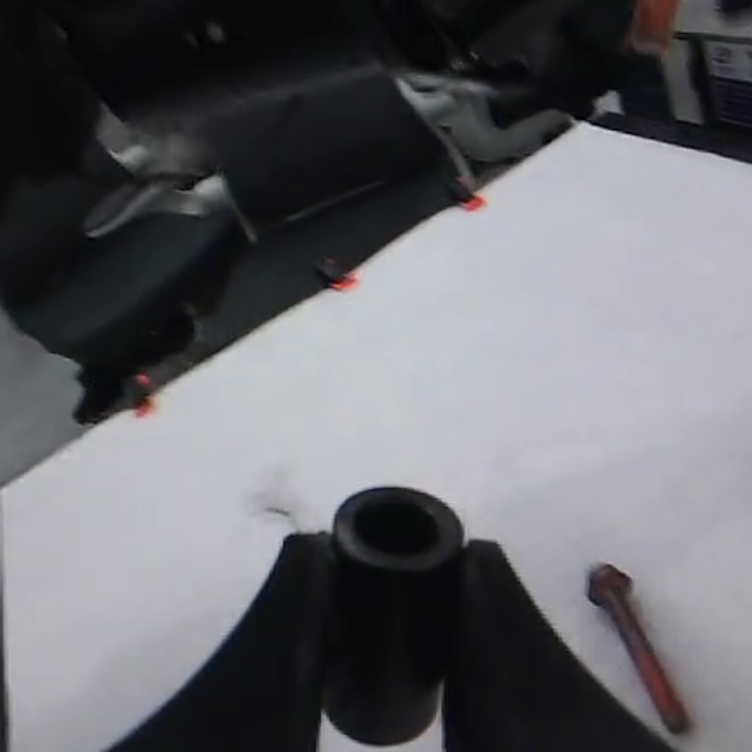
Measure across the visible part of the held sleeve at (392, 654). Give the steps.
True size ≈ 3.6 cm
Edges: (389, 746), (400, 487)
Size in pixels = √((400 - 389)² + (746 - 487)²) = 259 px
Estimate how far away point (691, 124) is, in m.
0.686
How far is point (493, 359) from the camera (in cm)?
55.4
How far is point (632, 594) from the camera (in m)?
0.376
